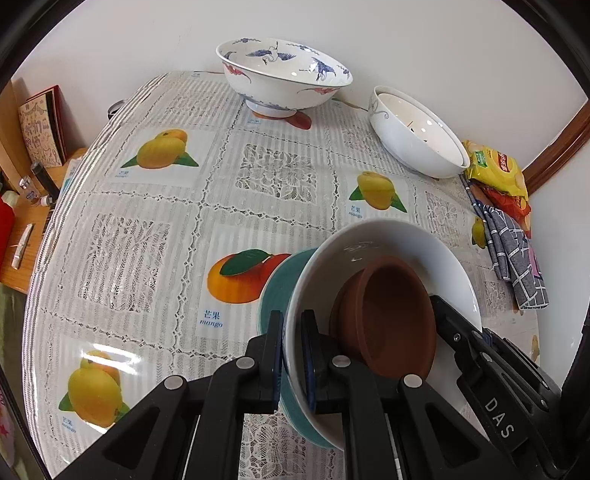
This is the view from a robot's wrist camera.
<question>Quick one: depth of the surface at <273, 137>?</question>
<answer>approx. 260 millimetres</answer>
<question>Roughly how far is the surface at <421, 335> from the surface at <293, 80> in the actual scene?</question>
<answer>approx. 242 millimetres</answer>
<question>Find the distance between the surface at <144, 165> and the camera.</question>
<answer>approx. 193 millimetres</answer>
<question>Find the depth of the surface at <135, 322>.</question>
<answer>approx. 133 millimetres</answer>
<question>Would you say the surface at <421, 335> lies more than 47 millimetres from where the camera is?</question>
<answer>yep</answer>
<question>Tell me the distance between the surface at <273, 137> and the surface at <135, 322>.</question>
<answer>approx. 240 millimetres</answer>
